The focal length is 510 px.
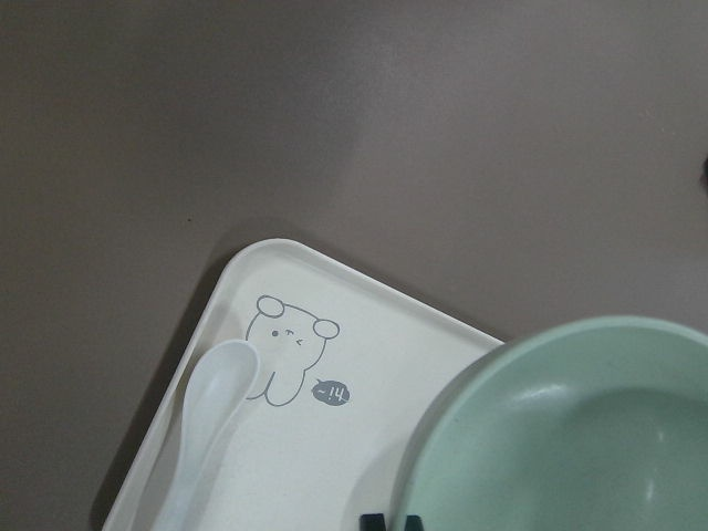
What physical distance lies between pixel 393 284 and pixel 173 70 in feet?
0.610

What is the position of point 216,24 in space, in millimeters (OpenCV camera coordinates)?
(-73, -129, 271)

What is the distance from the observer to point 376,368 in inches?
13.95

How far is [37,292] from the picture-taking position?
254 millimetres

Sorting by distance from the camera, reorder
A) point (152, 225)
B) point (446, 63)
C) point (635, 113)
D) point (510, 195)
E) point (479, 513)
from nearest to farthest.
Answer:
point (479, 513) → point (152, 225) → point (446, 63) → point (510, 195) → point (635, 113)

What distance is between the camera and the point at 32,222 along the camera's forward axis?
0.248m

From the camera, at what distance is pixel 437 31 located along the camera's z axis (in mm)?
333

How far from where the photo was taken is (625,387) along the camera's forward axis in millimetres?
200

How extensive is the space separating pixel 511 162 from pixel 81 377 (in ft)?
1.028

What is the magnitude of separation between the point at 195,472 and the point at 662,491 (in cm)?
23.1

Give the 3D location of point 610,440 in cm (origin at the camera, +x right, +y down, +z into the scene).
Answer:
(10.1, 6.8, 20.3)

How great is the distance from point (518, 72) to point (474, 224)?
0.113m

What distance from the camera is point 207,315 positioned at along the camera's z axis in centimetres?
28.1

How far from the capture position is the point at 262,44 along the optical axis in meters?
0.284

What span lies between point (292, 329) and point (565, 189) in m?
0.248

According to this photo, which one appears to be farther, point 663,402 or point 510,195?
point 510,195

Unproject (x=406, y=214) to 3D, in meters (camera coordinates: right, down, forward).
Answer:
(0.035, -0.037, 0.346)

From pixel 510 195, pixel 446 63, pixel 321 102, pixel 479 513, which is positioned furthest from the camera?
pixel 510 195

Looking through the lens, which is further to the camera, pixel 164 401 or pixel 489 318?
pixel 489 318

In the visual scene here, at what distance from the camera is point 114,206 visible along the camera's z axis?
263 millimetres

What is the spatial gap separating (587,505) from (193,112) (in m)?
0.261

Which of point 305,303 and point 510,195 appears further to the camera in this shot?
point 510,195

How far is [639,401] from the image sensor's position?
200 mm
